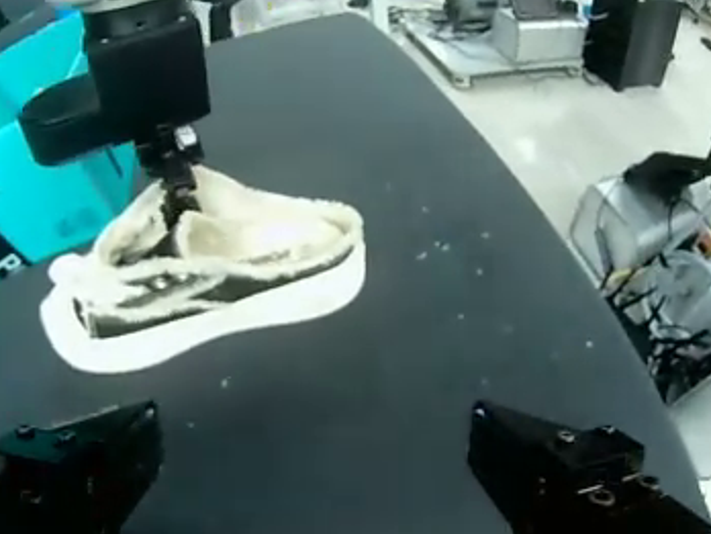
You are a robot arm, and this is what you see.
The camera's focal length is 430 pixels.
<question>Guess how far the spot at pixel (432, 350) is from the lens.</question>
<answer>approximately 11.6 in</answer>
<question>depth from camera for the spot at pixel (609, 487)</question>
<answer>approximately 2.3 in</answer>
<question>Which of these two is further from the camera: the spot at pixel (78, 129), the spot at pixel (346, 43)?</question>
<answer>the spot at pixel (346, 43)</answer>
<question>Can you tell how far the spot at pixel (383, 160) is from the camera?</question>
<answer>approximately 16.4 in</answer>
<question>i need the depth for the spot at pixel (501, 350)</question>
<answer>approximately 11.4 in</answer>
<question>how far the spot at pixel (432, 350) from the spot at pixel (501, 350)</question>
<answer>approximately 2.0 in</answer>
